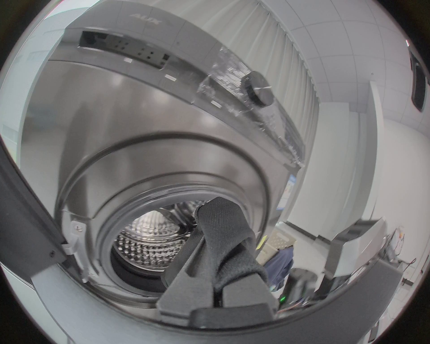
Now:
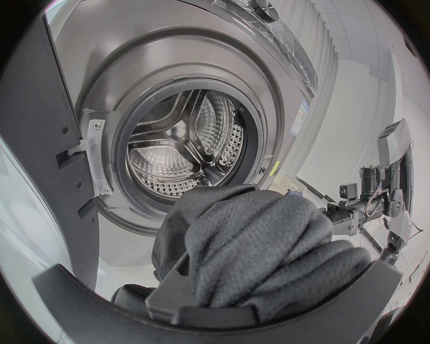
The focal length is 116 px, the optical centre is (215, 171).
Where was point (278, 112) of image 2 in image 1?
[264, 197]
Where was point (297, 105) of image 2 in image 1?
[284, 183]
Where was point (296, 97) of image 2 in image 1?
[283, 177]
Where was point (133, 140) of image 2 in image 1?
hidden
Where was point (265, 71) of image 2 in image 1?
[254, 166]
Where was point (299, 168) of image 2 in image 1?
[289, 214]
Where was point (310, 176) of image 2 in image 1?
[300, 220]
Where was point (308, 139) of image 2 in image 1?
[295, 185]
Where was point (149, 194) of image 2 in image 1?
[132, 271]
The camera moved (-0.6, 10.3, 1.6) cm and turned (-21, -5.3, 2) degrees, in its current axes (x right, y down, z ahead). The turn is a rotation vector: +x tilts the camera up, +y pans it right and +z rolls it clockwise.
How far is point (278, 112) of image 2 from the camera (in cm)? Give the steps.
Match in image 1: (264, 197)
Lens distortion: too large to triangulate
Depth ≈ 23.5 cm
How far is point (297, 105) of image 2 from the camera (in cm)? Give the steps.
Match in image 1: (284, 183)
Lens distortion: too large to triangulate
Depth ≈ 24.6 cm
